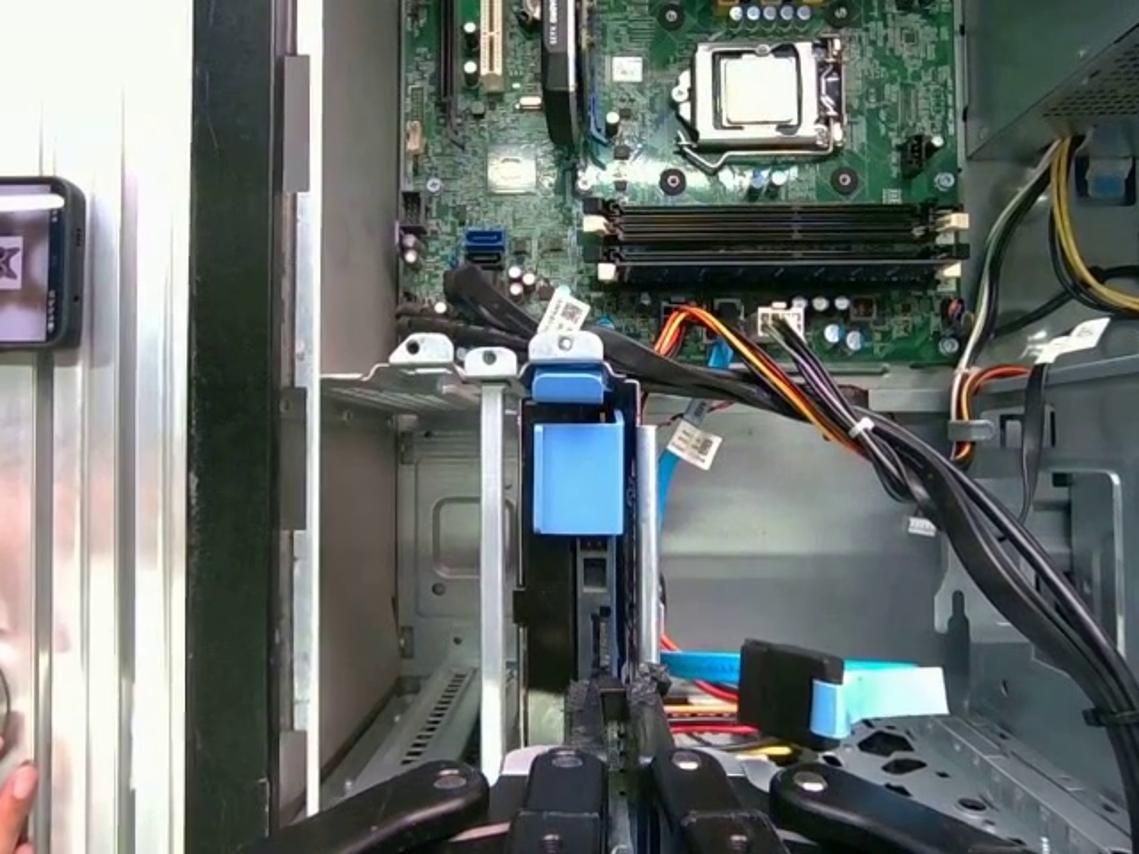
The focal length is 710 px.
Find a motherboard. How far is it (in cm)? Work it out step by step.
Location: (744, 161)
Edges: (403, 183), (956, 183)
Apparent size = 956 - 403 = 553 px
Real size ≈ 24.1 cm
Distance from the camera = focal length * real size / apparent size = 710 * 24.1 / 553 = 30.9 cm
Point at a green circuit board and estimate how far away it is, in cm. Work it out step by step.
Location: (899, 72)
Edges: (403, 169), (956, 169)
Apparent size = 956 - 403 = 553 px
Real size ≈ 24.2 cm
Distance from the camera = focal length * real size / apparent size = 710 * 24.2 / 553 = 31.1 cm
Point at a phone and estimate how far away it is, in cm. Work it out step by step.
Location: (41, 209)
Edges: (42, 177), (42, 347)
Apparent size = 347 - 177 = 170 px
Real size ≈ 7.8 cm
Distance from the camera = focal length * real size / apparent size = 710 * 7.8 / 170 = 32.6 cm
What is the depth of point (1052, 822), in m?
0.20
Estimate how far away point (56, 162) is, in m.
0.33
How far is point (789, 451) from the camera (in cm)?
32.1
